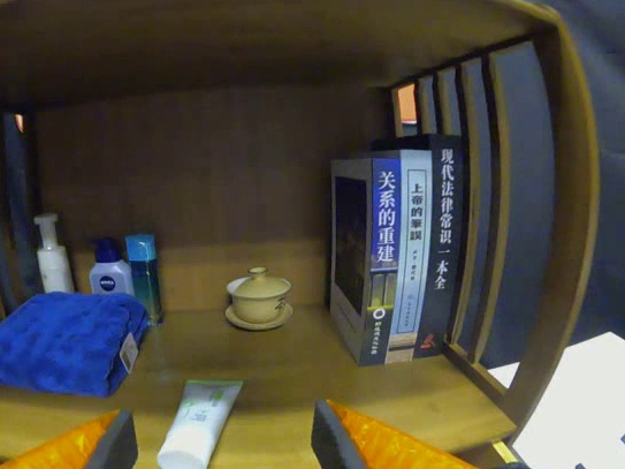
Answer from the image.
How far would I have to move to get from the table @ x=280, y=435 to point x=162, y=216 in a straight line in centimetres?
Answer: 41.8
Is the table @ x=280, y=435 less than 20 centimetres away from where the picture was taken? Write 1 for yes and 0 for no.
Answer: 0
Give me the difference in range between point x=413, y=193 and point x=46, y=36, the first being farther. Use centimetres.
Answer: 17.1
Depth reading at point x=60, y=262 in centimetres?
Answer: 49.2
In this picture, how far from the camera is point x=90, y=252 in centimetres?
Answer: 54.6
Could you estimate how far point x=531, y=373 is from the camera in centimetres?
Answer: 29.1
What's the camera's distance to point x=269, y=218 in centimetres?
Answer: 59.8
